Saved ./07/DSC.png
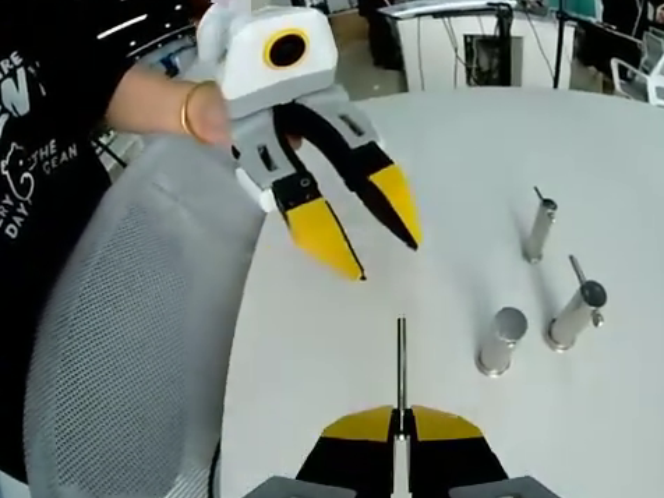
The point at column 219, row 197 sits 34.2 centimetres from the camera.
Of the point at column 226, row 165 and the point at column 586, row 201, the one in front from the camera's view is the point at column 586, row 201.
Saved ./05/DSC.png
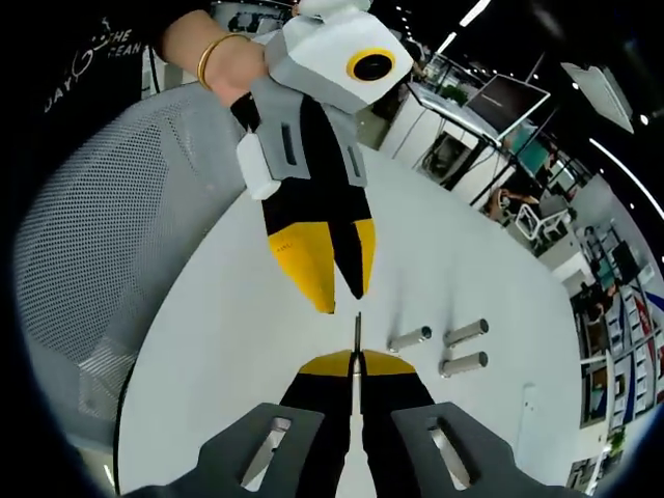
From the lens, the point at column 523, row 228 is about 158.9 centimetres away.
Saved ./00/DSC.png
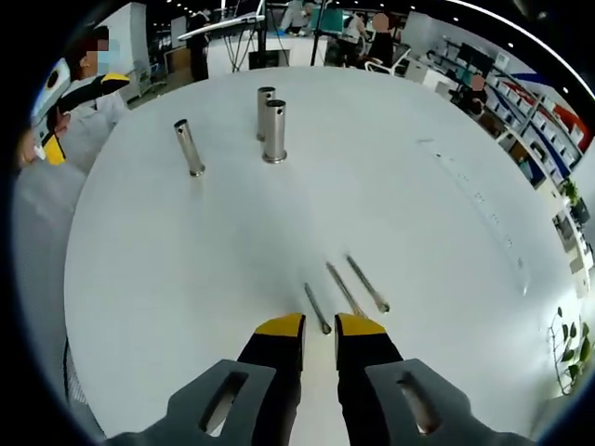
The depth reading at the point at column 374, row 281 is 14.2 centimetres.
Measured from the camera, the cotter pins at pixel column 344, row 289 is 13.6 centimetres away.
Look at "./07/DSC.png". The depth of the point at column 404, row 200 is 15.5 centimetres.
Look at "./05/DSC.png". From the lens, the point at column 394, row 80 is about 10.1 centimetres away.
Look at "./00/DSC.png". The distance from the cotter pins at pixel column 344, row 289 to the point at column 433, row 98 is 74.6 centimetres.
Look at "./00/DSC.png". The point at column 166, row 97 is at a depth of 30.7 centimetres.
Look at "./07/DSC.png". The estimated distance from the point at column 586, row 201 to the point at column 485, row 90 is 32.2 centimetres.
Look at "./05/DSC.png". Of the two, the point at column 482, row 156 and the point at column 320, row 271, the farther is the point at column 482, row 156.
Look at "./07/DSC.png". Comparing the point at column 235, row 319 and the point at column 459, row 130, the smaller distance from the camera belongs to the point at column 235, row 319.
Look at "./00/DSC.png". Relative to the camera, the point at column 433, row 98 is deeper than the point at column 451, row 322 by 36.4 centimetres.
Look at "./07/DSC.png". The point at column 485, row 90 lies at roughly 43.2 centimetres from the camera.
